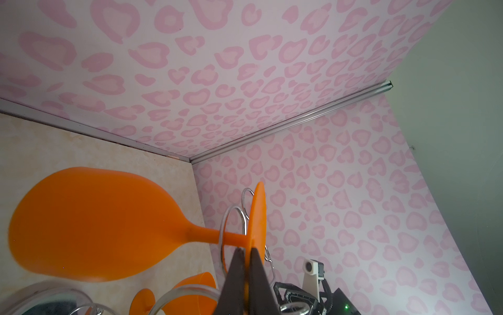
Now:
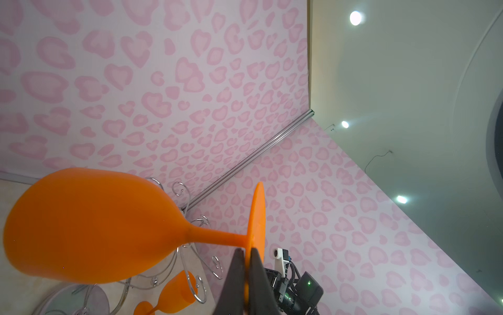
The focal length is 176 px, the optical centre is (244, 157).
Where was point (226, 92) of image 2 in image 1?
[323, 13]
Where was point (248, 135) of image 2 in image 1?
[303, 94]
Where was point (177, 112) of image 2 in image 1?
[236, 27]
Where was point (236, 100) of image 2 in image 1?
[325, 36]
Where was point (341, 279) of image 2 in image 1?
[357, 287]
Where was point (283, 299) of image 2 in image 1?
out of view
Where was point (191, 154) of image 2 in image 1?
[226, 102]
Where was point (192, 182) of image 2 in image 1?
[211, 135]
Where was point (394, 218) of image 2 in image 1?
[442, 245]
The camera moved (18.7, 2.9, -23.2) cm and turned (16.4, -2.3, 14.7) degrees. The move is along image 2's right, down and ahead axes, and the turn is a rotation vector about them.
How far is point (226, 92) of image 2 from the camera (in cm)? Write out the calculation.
In image 1: (323, 13)
Lens distortion: small, but non-square pixels can throw off triangulation
Depth by eye ≈ 66.1 cm
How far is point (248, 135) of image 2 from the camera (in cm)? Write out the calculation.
In image 1: (303, 94)
Lens distortion: small
With the camera's turn undone = (303, 94) rotated by (-16.4, 2.3, -14.7) degrees = (296, 133)
Disparity in x = 296 − 248 = 48 px
Pixels from centre = 296 − 244 = 52 px
Depth = (focal length × move right − pixels from centre × move ahead) ÷ disparity = (176 × 18.7 − 52 × (-23.2)) ÷ 48 = (3291.2 − (-1206.4)) ÷ 48 = 4497.6 ÷ 48 = 93.7 cm
